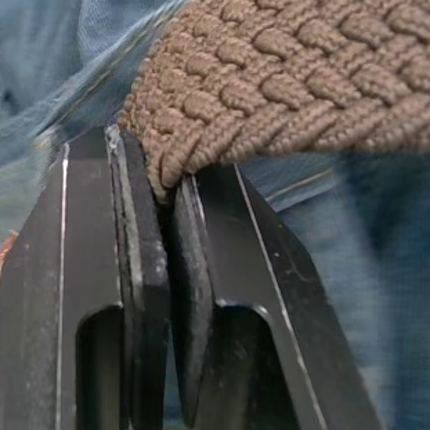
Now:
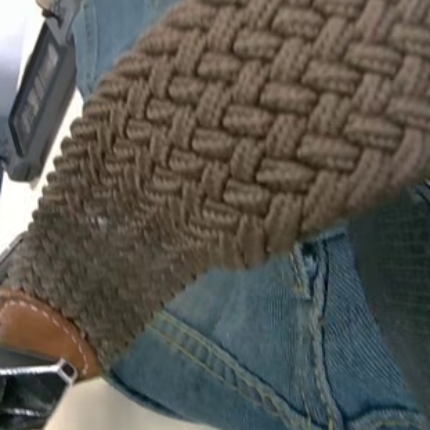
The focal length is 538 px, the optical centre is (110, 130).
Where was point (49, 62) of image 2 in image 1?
out of view
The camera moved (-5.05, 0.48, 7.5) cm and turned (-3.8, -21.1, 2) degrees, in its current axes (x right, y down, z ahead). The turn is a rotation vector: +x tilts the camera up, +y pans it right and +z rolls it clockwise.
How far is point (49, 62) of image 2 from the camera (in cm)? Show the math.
Match in image 1: out of view, so can't triangulate
Estimated depth ~ 57.2 cm
